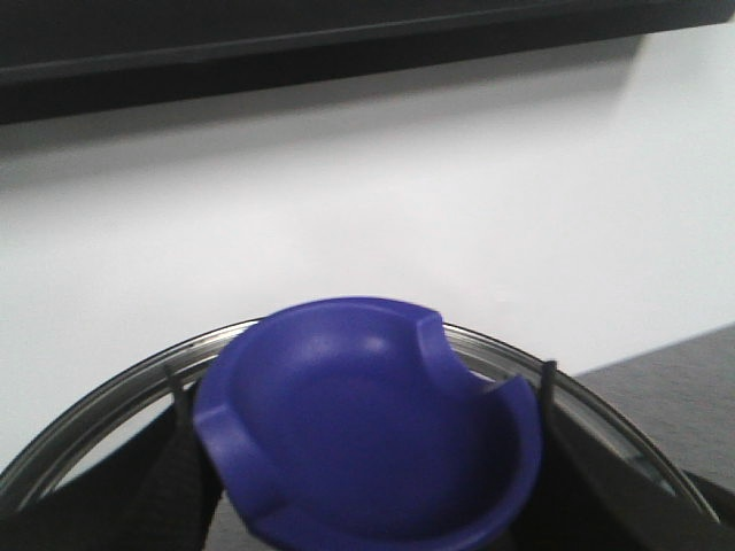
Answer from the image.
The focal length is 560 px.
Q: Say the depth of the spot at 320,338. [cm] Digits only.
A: 11.0
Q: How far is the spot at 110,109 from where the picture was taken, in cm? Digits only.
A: 24.8
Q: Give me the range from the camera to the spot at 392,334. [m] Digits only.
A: 0.109
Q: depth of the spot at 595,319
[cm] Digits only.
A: 51.9
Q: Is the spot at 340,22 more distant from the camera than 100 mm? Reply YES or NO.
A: YES
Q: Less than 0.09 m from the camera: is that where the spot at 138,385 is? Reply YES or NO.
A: NO
